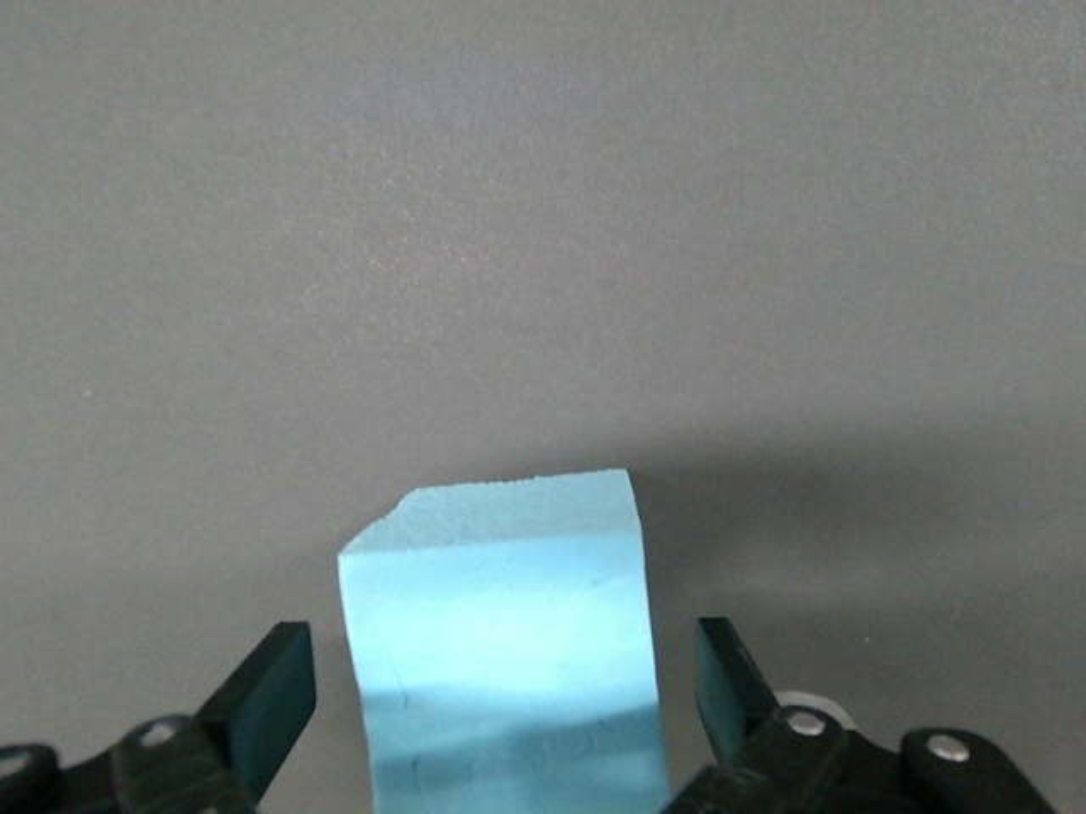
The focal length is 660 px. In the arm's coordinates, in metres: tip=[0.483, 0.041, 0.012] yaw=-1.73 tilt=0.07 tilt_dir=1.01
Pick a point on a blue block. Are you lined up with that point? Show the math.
Blue block: at (501, 653)
Going straight down, the gripper lands at: (507, 662)
Error right in the picture: about 0.006 m
Error up in the picture: about 0.021 m
Picture right, in the arm's axes = (cos(yaw), sin(yaw)) = (cos(-1.73), sin(-1.73)) = (-0.159, -0.987)
Picture up, in the arm's axes = (-sin(yaw), cos(yaw)) = (0.987, -0.159)
Move = error right * picture right + error up * picture up = 0.006 * (-0.159, -0.987) + 0.021 * (0.987, -0.159) = (0.020, -0.009) m
Target = tip + move = (0.483, 0.041) + (0.020, -0.009) = (0.503, 0.032) m
Length of the move = sqrt(0.020^2 + (-0.009)^2) = 0.022 m
Lined up (within 0.02 m)? 0.022 >= 0.02, so no
